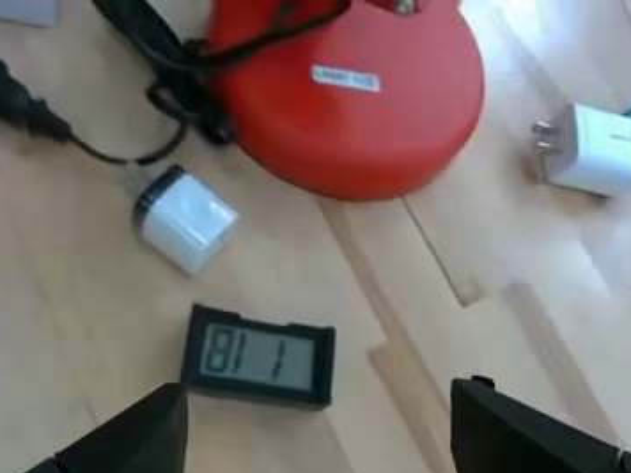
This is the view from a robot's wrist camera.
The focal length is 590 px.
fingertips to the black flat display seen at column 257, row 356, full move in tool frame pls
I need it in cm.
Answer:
1.9 cm left, 4.6 cm down and 12.8 cm forward
